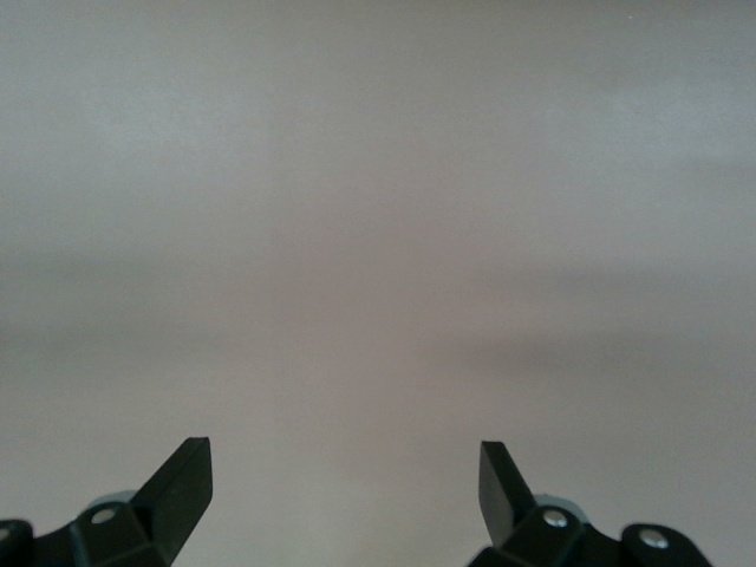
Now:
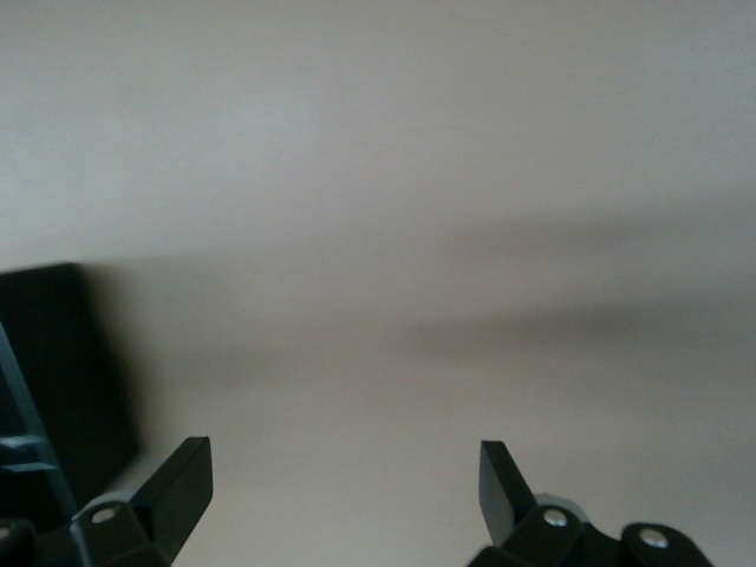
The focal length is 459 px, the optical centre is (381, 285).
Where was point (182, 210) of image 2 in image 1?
out of view
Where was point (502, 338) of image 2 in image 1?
[179, 289]
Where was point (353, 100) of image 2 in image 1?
[71, 92]
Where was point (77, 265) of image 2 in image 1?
out of view
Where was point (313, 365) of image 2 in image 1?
[33, 295]
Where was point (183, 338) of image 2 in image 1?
out of view
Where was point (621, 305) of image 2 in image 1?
[263, 273]
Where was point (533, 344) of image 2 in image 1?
[202, 295]
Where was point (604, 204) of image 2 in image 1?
[250, 198]
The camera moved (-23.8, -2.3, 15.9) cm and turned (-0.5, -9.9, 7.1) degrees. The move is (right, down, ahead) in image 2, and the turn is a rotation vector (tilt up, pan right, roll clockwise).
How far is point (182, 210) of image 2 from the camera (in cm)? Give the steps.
In image 1: out of view, so can't triangulate
Depth by eye ≈ 40.8 cm
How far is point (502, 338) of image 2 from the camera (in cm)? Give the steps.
In image 1: (179, 289)
Lens distortion: small
Corrected for the turn = (179, 289) rotated by (0.5, 9.9, -7.1) degrees = (269, 304)
Shift in x = 269 - 502 = -233 px
Pixels from centre = 269 - 381 = -112 px
Depth = (focal length · move right - pixels from centre · move ahead) / shift = (459 · (-23.8) - (-112) · 15.9) / (-233) = (-10924.2 - (-1780.8)) / (-233) = -9143.4 / (-233) = 39.2 cm
